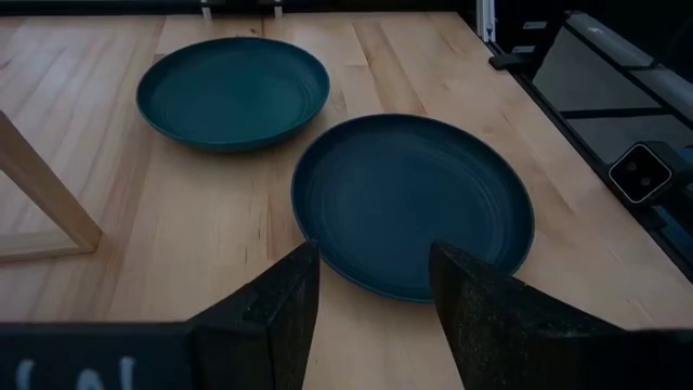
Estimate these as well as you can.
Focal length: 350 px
[INFO] the dark teal plate at (410, 200) distance from lens: 12 inches.
[INFO] the dark teal plate at (410, 200) left or right of hand: Right.
